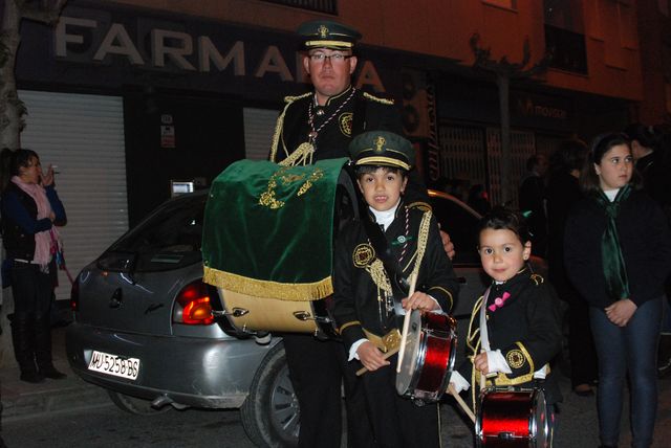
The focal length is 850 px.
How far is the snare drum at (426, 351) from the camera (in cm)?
315.2
